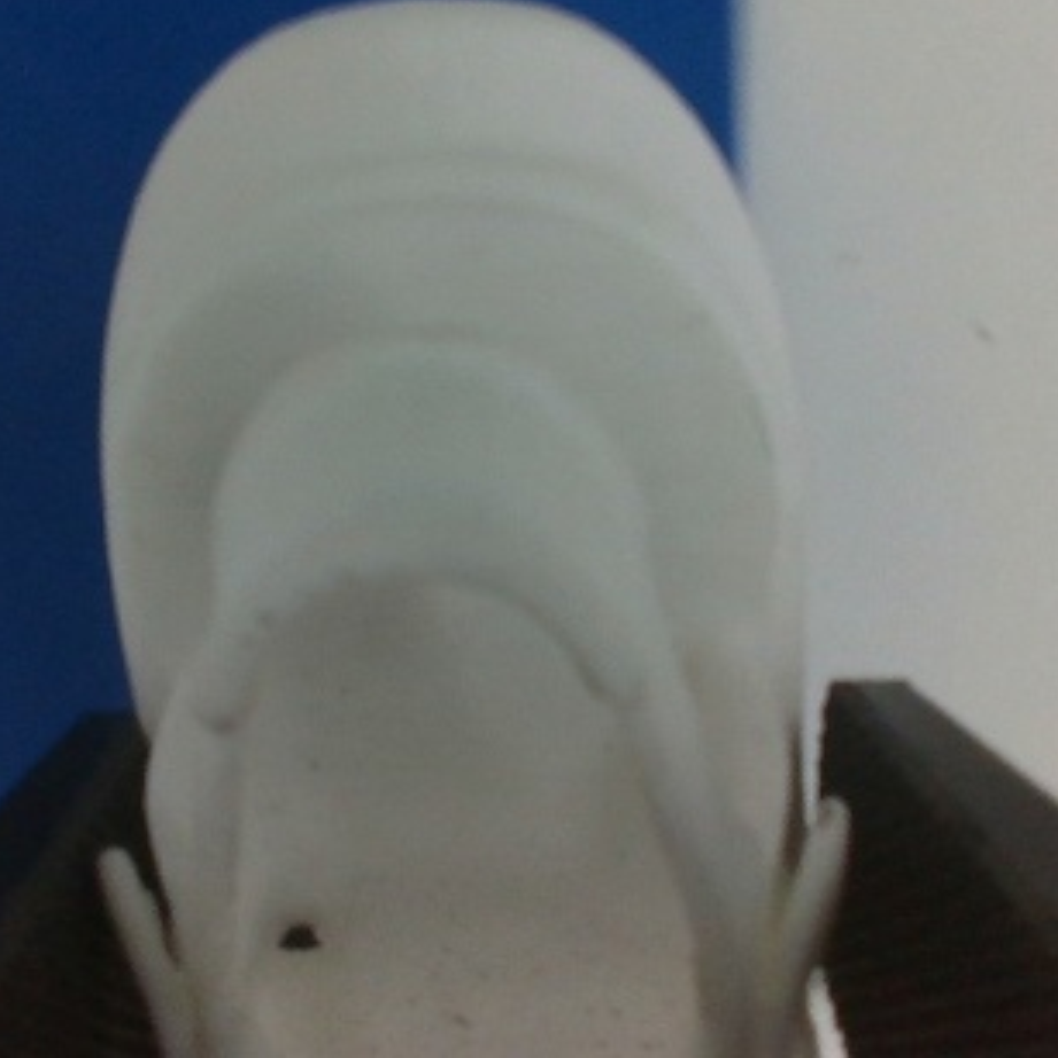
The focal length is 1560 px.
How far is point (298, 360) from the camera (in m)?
0.128
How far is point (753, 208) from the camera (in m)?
0.166
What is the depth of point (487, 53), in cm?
15.3
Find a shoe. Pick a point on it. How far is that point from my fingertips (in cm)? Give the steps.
Where the fingertips would meet: pixel (489, 820), depth ≈ 11.9 cm
Shoe: pixel (442, 439), depth ≈ 11.6 cm
Forward = object depth − fingertip depth = 11.6 − 11.9 = -0.3 cm
Right of the fingertips ≈ -0.4 cm
Down from the fingertips ≈ -2.9 cm
Distance = √(forward² + right² + down²) = √((-0.3)² + (-0.4)² + (-2.9)²) = 2.9 cm
